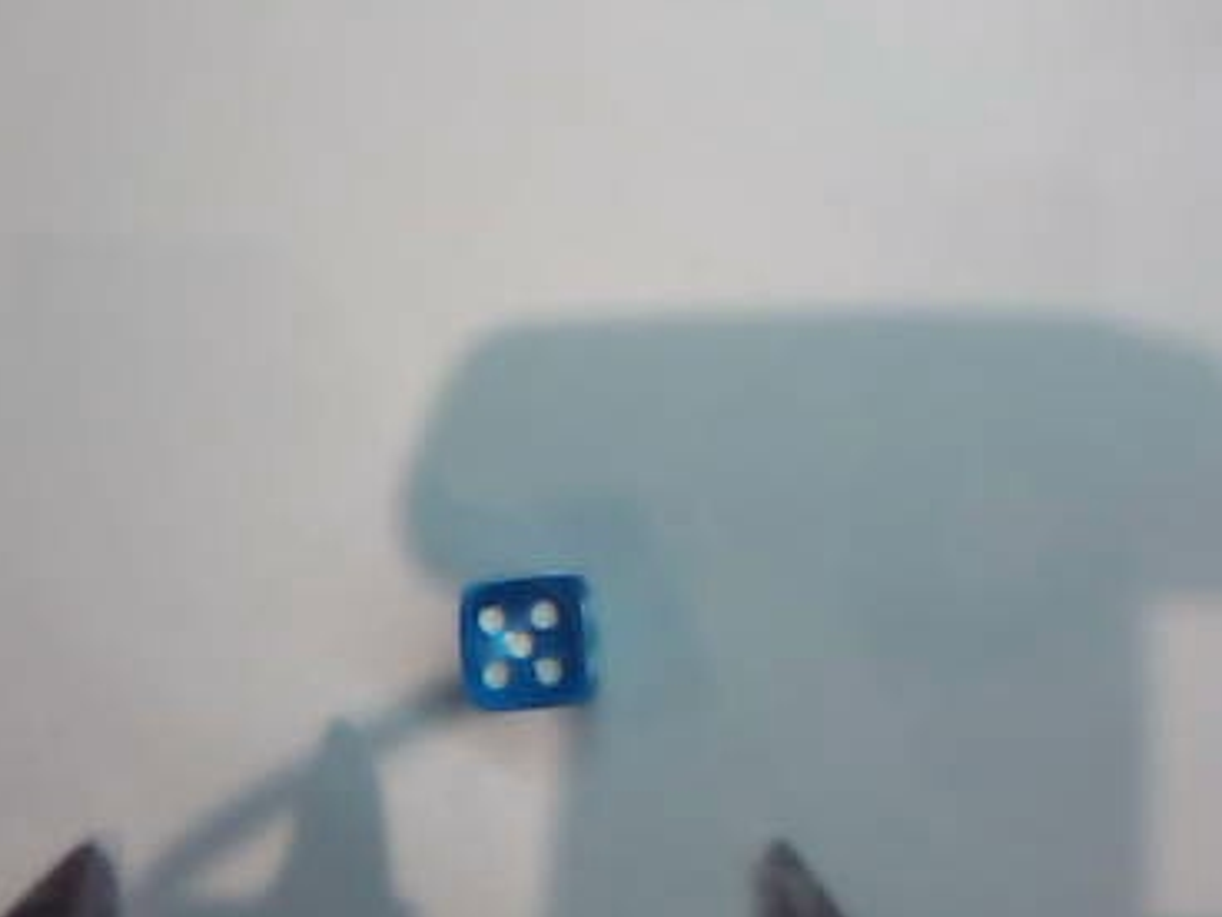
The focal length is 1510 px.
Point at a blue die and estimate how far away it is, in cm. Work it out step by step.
Position in the image: (529, 639)
Endpoints: (518, 579), (529, 709)
Size in the image = √((529 − 518)² + (709 − 579)²) = 130 px
True size ≈ 1.1 cm
Distance = focal length × true size ÷ size in the image = 1510 × 1.1 ÷ 130 = 12.8 cm
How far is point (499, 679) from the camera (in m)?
0.136
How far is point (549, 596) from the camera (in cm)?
13.8
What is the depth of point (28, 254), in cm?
16.0
